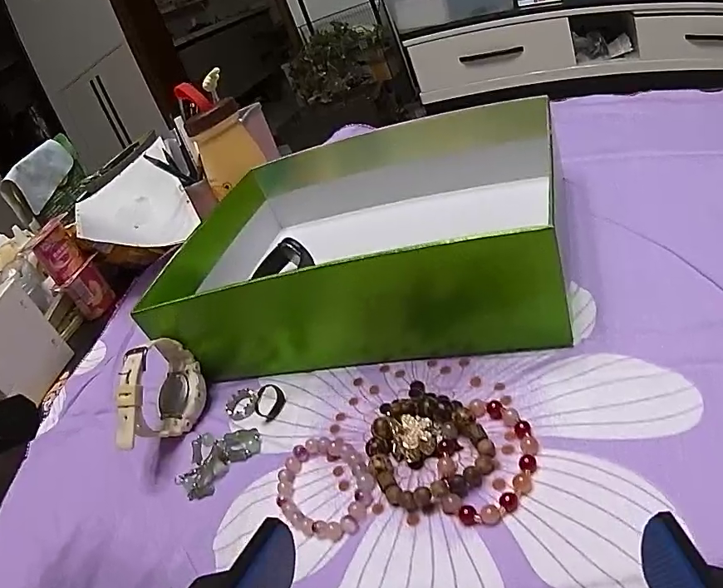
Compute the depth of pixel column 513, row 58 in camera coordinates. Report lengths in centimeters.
Its depth is about 170.0 cm.
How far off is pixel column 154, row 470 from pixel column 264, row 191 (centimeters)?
Just about 27.8 cm.
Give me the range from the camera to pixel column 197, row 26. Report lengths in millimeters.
It's about 3677 mm away.
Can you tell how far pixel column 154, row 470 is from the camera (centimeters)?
Maybe 30.9 cm.
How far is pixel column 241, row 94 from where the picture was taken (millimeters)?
It's about 3495 mm away.
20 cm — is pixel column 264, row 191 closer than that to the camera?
No.
